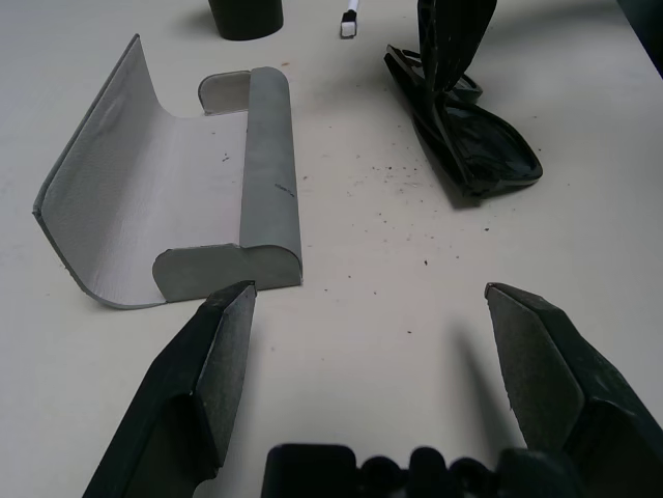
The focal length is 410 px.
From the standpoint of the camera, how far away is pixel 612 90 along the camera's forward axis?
0.235m

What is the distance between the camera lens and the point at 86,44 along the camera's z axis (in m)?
0.379

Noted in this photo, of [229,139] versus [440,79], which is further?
[229,139]

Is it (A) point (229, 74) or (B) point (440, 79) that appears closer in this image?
(B) point (440, 79)

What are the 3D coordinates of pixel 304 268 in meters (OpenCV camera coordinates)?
(-0.013, 0.007, 0.168)

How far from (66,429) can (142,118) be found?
0.161m

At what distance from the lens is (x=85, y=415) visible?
0.440 feet

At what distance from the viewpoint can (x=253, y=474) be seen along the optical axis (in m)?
0.117

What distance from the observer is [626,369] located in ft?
0.414

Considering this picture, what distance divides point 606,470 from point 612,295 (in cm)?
9.3

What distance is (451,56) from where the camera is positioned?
18.5cm

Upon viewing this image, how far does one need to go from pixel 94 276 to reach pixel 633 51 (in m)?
0.339

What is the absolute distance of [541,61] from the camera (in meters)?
0.268

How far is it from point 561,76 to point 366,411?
0.243 metres

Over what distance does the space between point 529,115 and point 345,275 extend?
0.492ft

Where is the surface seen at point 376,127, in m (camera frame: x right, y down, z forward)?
(0.024, -0.072, 0.234)

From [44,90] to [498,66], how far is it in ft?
1.129

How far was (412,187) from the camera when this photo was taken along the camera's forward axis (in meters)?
0.195

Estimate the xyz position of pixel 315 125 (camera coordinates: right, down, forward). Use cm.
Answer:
(-1.1, -7.6, 24.2)

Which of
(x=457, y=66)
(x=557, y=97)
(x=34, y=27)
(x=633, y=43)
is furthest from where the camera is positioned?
(x=34, y=27)

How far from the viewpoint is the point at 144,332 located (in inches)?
6.10

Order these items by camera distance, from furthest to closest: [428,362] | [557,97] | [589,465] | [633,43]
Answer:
[633,43] → [557,97] → [428,362] → [589,465]

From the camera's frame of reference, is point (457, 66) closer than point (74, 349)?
No
